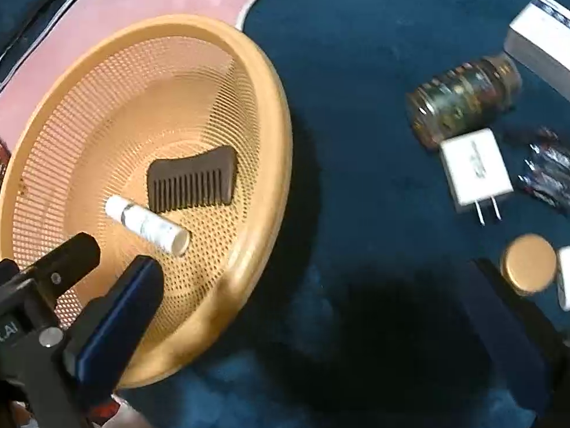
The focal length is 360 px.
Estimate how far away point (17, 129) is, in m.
0.447
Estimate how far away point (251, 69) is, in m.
0.206
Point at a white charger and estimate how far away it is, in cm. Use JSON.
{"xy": [474, 169], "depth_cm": 21.9}
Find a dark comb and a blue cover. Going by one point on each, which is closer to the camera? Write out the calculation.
Dark comb: pixel (201, 179), depth ≈ 29.7 cm
Blue cover: pixel (352, 385), depth ≈ 20.3 cm
Compare the depths: 20.3 < 29.7
Closer to the camera: blue cover
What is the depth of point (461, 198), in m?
0.215
